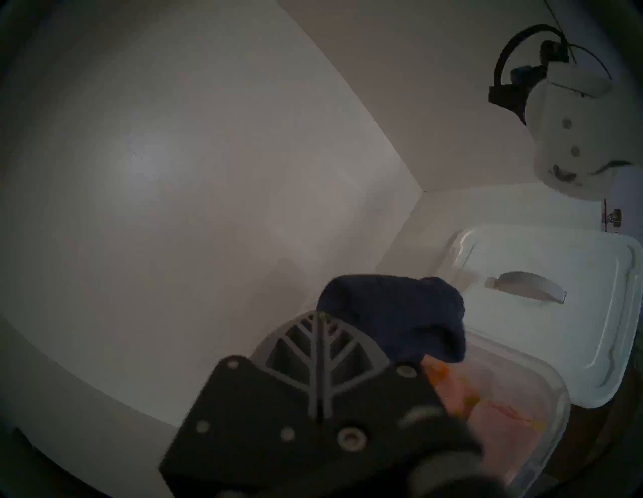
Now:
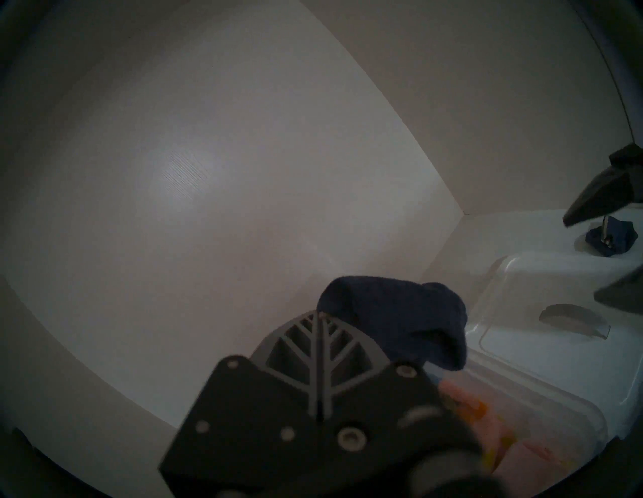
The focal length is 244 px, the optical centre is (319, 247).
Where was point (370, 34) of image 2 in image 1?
[325, 18]
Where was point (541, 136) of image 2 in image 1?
[494, 114]
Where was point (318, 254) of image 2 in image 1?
[285, 240]
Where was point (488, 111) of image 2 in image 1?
[441, 92]
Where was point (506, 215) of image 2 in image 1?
[462, 191]
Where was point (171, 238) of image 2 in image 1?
[136, 235]
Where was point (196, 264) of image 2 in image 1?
[163, 260]
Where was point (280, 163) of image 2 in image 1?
[241, 151]
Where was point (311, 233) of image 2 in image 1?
[277, 219]
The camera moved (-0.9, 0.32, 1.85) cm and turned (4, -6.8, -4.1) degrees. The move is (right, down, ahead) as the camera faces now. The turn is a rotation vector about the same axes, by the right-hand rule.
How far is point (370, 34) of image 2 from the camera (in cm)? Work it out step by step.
Match in image 1: (325, 18)
Lens distortion: too large to triangulate
Depth ~ 51.3 cm
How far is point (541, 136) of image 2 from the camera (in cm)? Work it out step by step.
Match in image 1: (494, 114)
Lens distortion: too large to triangulate
Depth ~ 41.9 cm
